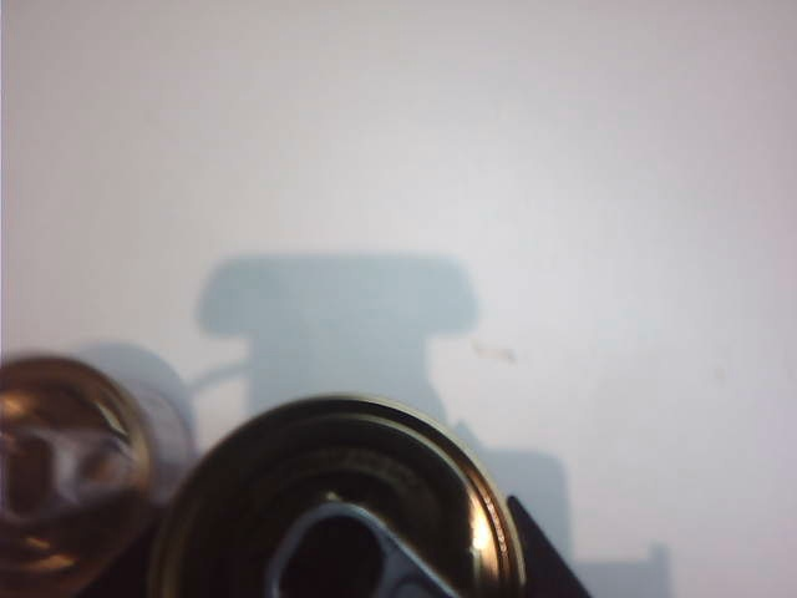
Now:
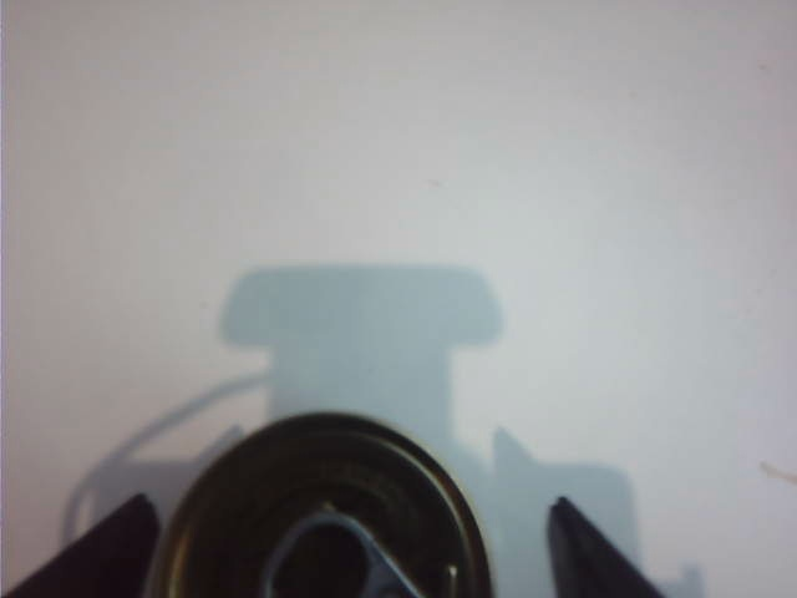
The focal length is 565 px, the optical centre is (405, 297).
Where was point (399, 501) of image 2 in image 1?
moved
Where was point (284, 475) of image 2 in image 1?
moved
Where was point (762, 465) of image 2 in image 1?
[483, 346]
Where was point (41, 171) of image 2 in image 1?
out of view
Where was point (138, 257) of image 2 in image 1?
out of view
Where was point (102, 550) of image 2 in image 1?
on the gripper
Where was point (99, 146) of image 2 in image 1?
out of view
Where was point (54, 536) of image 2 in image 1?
out of view
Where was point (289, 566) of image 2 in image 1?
moved
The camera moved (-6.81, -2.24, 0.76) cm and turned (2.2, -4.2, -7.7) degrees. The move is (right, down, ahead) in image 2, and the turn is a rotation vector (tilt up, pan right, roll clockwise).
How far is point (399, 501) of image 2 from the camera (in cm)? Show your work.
Match in image 1: it moved, so can't triangulate
Depth: about 12.6 cm
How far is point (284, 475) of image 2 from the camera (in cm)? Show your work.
Match in image 1: it moved, so can't triangulate
Depth: about 12.8 cm
